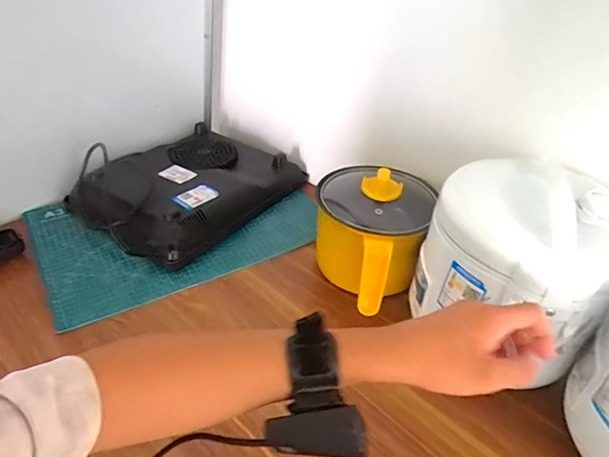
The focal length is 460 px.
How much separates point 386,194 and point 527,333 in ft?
0.970

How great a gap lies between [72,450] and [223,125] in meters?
0.823

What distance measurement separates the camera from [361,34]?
1.158 m

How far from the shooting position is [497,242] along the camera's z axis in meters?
0.439

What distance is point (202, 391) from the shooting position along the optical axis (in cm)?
33.4

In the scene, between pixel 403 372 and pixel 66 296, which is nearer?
pixel 403 372

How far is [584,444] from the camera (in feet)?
1.449

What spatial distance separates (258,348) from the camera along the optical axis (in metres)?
0.338

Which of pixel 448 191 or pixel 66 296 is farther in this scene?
pixel 66 296

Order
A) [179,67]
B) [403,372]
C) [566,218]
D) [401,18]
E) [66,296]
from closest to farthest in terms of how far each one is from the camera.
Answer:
[403,372] → [566,218] → [66,296] → [179,67] → [401,18]

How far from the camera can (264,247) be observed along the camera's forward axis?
0.779 m

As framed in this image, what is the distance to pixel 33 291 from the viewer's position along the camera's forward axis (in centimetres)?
69.7

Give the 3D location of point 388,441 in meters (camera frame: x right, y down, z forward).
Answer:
(0.088, 0.221, 0.475)

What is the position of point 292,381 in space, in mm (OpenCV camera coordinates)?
(-9, 112, 334)

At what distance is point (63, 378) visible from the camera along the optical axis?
0.302m

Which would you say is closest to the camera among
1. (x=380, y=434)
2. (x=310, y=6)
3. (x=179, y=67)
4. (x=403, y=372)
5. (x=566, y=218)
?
(x=403, y=372)

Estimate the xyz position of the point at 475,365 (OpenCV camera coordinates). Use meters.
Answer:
(0.121, 0.096, 0.321)

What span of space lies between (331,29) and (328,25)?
0.043 ft

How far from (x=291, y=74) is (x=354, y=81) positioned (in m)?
0.223

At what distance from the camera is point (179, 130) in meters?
1.024

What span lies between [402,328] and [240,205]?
1.660 feet

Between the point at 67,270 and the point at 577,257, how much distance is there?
68.7 cm

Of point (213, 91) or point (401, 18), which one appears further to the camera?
point (401, 18)
